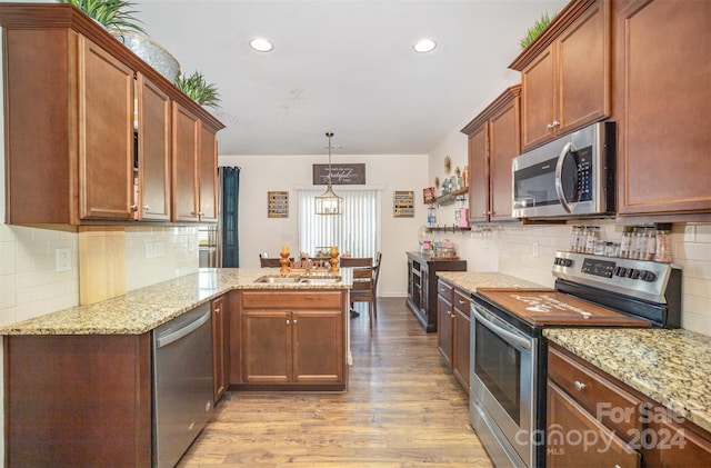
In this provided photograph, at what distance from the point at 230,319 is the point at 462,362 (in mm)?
1739

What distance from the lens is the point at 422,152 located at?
622cm

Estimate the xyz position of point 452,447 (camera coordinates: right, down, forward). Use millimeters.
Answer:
(573, 1257, 2062)

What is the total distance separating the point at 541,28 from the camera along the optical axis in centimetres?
204

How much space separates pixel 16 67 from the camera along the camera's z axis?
1453mm

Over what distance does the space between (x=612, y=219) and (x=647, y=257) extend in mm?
352

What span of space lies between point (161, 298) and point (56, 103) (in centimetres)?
113

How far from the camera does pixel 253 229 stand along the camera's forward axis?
6371mm

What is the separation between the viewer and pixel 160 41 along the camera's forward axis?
2.56 m

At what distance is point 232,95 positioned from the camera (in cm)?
356

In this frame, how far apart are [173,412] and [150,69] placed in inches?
71.9

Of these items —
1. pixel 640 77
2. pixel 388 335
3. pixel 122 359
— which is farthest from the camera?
pixel 388 335

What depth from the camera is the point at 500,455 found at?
1.78m

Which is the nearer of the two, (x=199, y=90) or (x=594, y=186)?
(x=594, y=186)

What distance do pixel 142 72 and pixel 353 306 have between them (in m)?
4.35

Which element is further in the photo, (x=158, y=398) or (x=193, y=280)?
(x=193, y=280)

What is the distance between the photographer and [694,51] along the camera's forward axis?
1.07 metres

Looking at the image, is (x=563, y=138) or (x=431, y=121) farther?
(x=431, y=121)

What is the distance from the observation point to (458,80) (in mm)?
3240

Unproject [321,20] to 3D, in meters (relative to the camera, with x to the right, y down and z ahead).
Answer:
(-0.22, -1.41, 2.31)

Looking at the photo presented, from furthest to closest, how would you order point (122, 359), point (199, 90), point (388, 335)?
1. point (388, 335)
2. point (199, 90)
3. point (122, 359)

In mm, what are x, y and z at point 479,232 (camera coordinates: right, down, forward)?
(1361, -12, 3846)

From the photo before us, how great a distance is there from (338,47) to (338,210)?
9.47 feet
